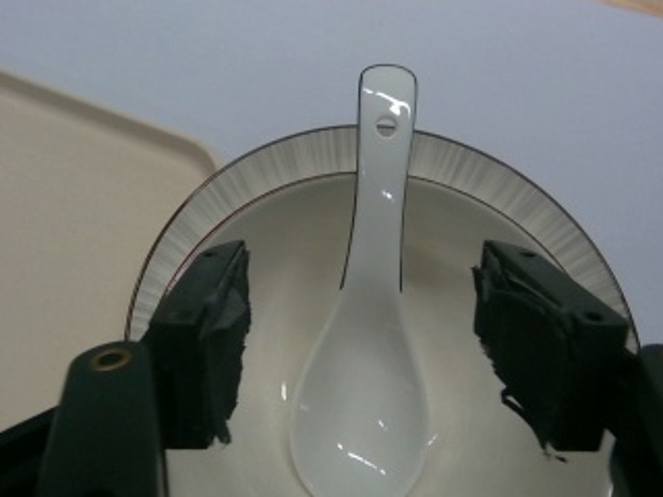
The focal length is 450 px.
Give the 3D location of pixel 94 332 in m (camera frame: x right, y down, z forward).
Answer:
(-0.097, 0.034, 0.181)

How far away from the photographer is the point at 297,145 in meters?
0.20

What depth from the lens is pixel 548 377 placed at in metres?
0.07

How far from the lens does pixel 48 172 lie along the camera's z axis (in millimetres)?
219

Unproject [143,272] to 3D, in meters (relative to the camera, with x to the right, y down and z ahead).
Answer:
(-0.069, 0.009, 0.164)

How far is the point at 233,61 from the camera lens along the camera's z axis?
0.882ft

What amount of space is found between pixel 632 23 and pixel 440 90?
156 mm

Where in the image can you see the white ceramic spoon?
(367,353)

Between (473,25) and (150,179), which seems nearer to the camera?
(150,179)

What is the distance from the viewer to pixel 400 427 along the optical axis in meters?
0.12

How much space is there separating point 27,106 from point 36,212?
73mm

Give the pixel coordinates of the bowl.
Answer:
(450, 237)

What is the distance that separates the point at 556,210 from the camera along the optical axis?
18.7 centimetres

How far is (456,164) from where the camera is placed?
200 millimetres

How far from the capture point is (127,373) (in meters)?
0.07

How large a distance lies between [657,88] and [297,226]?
261 millimetres

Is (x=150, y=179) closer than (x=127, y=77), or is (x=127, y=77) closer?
(x=150, y=179)

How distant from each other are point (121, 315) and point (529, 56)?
27.4 cm

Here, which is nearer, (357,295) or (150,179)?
(357,295)

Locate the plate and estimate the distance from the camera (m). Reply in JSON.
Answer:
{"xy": [301, 158], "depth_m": 0.203}
